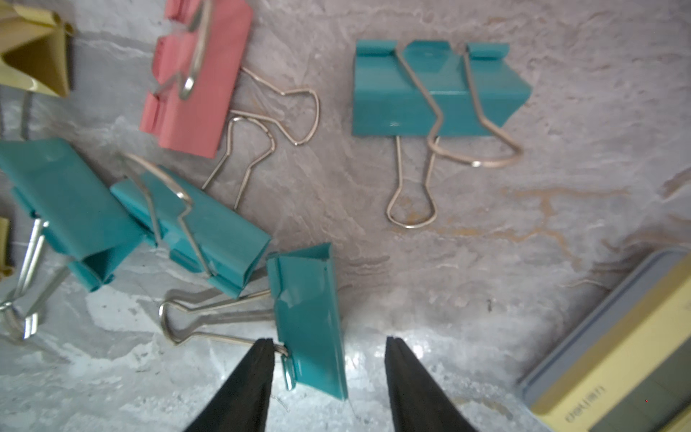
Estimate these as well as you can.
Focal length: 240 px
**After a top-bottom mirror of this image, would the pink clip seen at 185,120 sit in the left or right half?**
left

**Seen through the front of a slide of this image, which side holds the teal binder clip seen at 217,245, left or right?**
left

